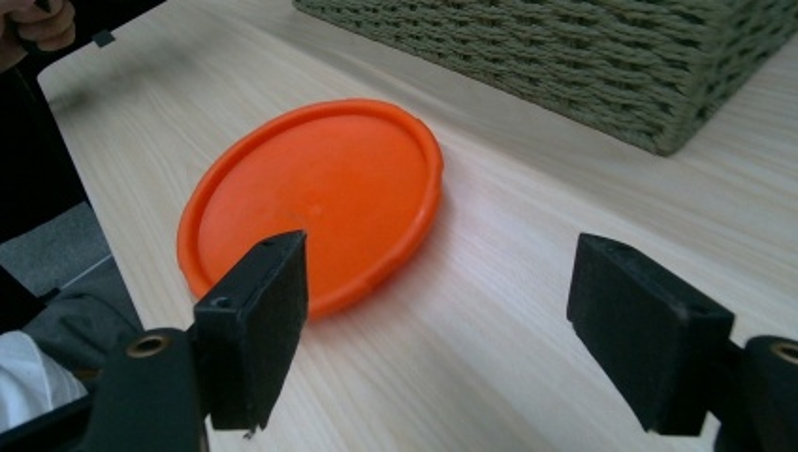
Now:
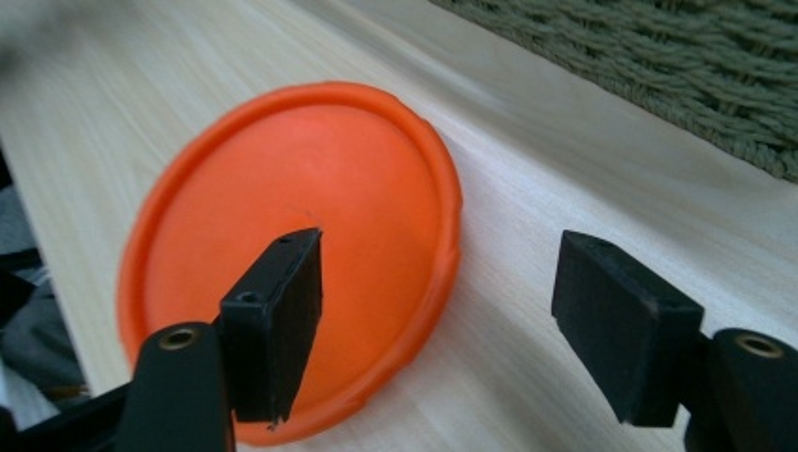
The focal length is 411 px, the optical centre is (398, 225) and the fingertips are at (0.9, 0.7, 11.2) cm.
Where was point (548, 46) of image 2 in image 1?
[504, 80]
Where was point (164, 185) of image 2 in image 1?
[208, 182]
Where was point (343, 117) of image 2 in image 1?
[352, 125]
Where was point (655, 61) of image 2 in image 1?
[570, 80]
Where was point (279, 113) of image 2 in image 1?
[301, 125]
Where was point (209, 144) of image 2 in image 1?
[244, 150]
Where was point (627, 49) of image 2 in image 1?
[553, 75]
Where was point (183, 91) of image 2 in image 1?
[229, 116]
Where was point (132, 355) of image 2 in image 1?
[193, 295]
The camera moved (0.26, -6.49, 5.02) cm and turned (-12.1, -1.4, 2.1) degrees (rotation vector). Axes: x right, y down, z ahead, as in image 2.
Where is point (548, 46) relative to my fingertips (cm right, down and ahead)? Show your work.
In image 1: (504, 80)
Lens distortion: small
Without the rotation = (504, 80) rotated by (12.1, 1.4, -2.1) degrees = (519, -33)
Disparity in y = -33 - 46 = -79 px
Pixels from centre = -33 - 225 = -258 px
Depth = (focal length * move down - pixels from centre * move ahead) / disparity = (411 * (-6.49) - (-258) * 5.02) / (-79) = (-2667.39 - (-1295.16)) / (-79) = -1372.23 / (-79) = 17.4 cm
Right of the camera = (x - centre x) * depth / focal length = (548 - 398) * 17.4 / 411 = 6.4 cm
Down from the camera = (y - centre y) * depth / focal length = (46 - 225) * 17.4 / 411 = -7.6 cm
Offset = (right, down, depth) - fingertips = (6.4, -7.6, 17.4) - (0.9, 0.7, 11.2) = (5.5, -8.3, 6.2) cm
Would the fingertips close on that exact spot? no
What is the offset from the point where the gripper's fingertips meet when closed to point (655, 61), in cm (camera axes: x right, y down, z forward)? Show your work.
In image 1: (570, 80)
Lens distortion: small
Without the rotation = (570, 80) rotated by (12.1, 1.4, -2.1) degrees = (594, -37)
Disparity in y = -37 - 61 = -98 px
Pixels from centre = -37 - 225 = -262 px
Depth = (focal length * move down - pixels from centre * move ahead) / disparity = (411 * (-6.49) - (-262) * 5.02) / (-98) = (-2667.39 - (-1315.24)) / (-98) = -1352.15 / (-98) = 13.8 cm
Right of the camera ~ 8.8 cm
Down from the camera ~ -5.6 cm
Offset = (right, down, depth) - fingertips = (8.8, -5.6, 13.8) - (0.9, 0.7, 11.2) = (7.9, -6.3, 2.6) cm
Would the fingertips close on that exact spot? no
